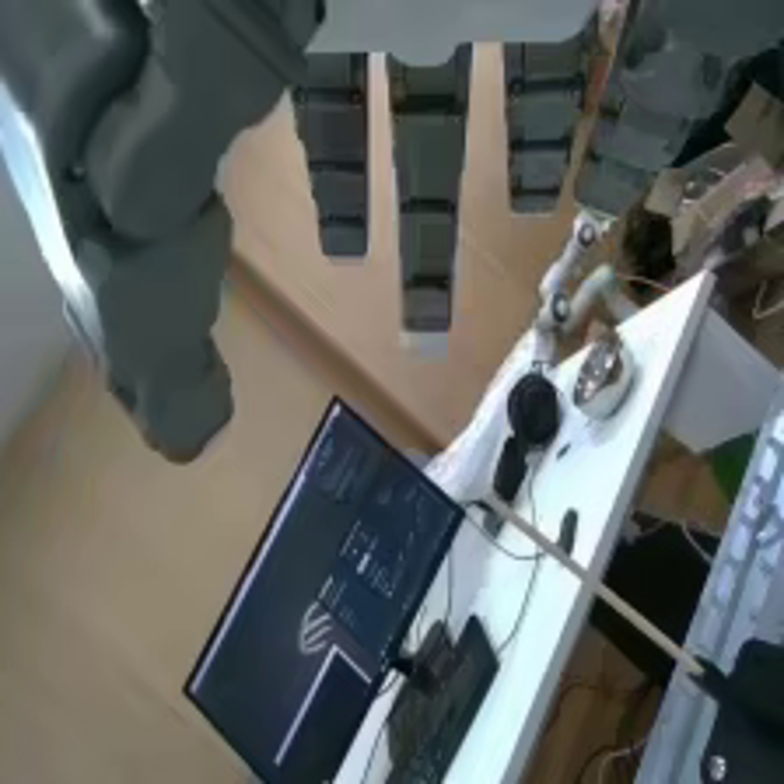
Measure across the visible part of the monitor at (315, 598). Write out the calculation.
True span ≈ 32.7 cm
Opposite edges: (251, 565), (400, 642)
Apparent span = √((400 − 251)² + (642 − 565)²) = 168 px
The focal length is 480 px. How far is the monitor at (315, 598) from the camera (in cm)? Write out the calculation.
Distance from the camera = focal length × true span / apparent span = 480 × 32.7 / 168 = 93.4 cm
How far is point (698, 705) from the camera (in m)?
0.310
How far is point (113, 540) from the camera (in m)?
2.554
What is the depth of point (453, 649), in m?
0.874
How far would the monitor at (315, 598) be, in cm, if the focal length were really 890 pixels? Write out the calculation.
Distance from the camera = focal length × true span / apparent span = 890 × 32.7 / 168 = 173.2 cm
